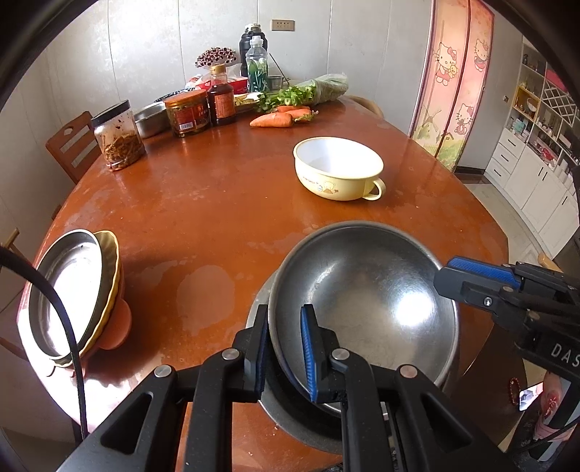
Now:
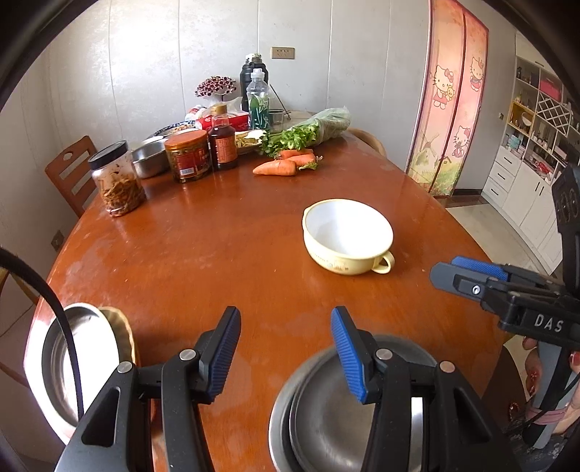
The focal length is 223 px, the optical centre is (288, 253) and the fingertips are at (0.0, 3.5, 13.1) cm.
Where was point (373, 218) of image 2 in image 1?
[363, 152]
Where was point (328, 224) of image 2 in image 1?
[319, 159]
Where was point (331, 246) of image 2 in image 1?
[321, 169]
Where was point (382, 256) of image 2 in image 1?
[372, 181]
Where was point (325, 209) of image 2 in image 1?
[316, 145]
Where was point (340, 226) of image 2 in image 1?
[331, 158]
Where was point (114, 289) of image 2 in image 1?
[109, 227]
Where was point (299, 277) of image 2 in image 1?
[289, 204]
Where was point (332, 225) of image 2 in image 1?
[324, 160]
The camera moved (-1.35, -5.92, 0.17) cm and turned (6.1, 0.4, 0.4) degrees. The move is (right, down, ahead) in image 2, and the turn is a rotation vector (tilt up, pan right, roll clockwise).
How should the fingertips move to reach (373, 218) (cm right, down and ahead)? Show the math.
In image 1: (363, 152)
Lens distortion: too large to triangulate
Estimated depth ~ 28.1 cm
Right of the camera ~ 11.4 cm
Down from the camera ~ -4.7 cm
Offset = (right, down, depth) - fingertips = (11.4, -4.7, 28.1) - (0.0, 3.5, 13.1) = (11.4, -8.2, 15.0) cm
Between the fingers? no
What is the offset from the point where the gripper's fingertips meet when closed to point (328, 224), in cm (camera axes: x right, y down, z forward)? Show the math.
In image 1: (319, 159)
Lens distortion: too large to triangulate
Estimated depth ~ 29.9 cm
Right of the camera = (x - centre x) * depth / focal length = (328 - 288) * 29.9 / 223 = 5.4 cm
Down from the camera = (y - centre y) * depth / focal length = (224 - 253) * 29.9 / 223 = -3.9 cm
Offset = (right, down, depth) - fingertips = (5.4, -3.9, 29.9) - (0.0, 3.5, 13.1) = (5.4, -7.4, 16.8) cm
Between the fingers? no
